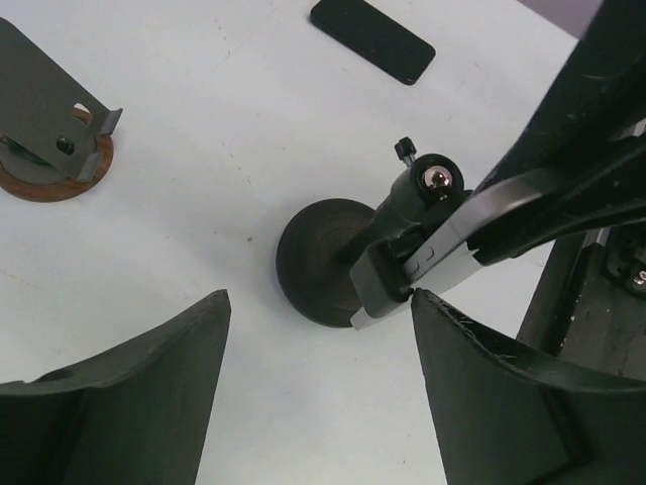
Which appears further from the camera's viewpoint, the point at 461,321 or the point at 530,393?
the point at 461,321

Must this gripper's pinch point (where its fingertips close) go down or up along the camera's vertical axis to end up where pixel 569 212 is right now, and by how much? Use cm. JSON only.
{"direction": "up", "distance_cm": 2.6}

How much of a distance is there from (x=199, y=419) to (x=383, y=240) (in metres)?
0.088

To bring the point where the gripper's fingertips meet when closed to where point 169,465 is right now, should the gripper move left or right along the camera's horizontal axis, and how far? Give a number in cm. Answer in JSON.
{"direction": "left", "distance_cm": 3.5}

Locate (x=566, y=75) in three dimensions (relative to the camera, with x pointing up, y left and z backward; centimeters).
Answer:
(4.1, -5.8, -9.4)

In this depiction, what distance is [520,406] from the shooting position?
0.228ft

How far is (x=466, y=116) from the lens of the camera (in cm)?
45.1

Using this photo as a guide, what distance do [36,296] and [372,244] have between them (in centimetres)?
27.5

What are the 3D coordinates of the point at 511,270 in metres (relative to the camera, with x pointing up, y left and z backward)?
(-0.024, -0.182, -0.387)

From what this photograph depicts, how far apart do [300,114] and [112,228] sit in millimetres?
208

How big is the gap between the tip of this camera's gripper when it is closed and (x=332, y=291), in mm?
180

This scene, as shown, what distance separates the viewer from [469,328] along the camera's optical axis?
0.341 feet

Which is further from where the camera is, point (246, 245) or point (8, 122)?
point (246, 245)

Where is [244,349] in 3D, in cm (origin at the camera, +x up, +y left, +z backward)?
(-8.1, 6.4, -30.9)

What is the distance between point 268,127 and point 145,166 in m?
0.121

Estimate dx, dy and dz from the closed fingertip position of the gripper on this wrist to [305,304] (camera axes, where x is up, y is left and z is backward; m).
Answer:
(-0.030, 0.015, -0.171)

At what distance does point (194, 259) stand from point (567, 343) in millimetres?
347

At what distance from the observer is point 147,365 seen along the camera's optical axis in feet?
0.270

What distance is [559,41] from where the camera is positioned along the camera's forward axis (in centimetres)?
54.2

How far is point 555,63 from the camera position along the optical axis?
52.2cm

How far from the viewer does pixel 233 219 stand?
346 millimetres

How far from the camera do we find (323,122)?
1.331 ft

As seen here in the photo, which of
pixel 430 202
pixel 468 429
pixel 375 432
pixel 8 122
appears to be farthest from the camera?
pixel 375 432

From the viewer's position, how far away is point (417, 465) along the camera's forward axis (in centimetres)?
30.3

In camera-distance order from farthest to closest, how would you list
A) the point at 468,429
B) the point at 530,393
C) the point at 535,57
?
the point at 535,57, the point at 468,429, the point at 530,393

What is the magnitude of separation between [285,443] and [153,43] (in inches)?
15.57

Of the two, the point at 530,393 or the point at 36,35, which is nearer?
the point at 530,393
